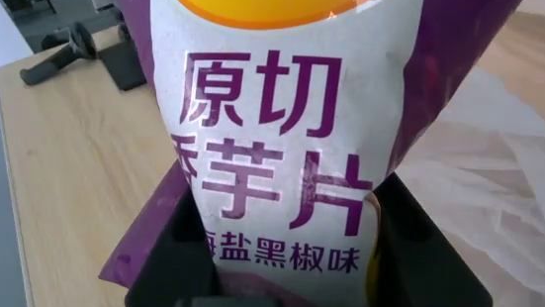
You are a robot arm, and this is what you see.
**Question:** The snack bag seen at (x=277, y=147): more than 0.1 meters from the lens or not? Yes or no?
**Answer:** No.

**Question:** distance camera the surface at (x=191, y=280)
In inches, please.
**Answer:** 2.8 inches.

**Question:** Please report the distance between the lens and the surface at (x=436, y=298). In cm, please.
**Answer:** 6.6 centimeters.

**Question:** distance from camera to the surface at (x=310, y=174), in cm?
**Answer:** 6.6 centimeters.

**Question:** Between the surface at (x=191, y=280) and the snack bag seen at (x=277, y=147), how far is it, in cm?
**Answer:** 3.5 centimeters.

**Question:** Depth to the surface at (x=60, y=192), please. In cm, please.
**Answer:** 39.6 centimeters.

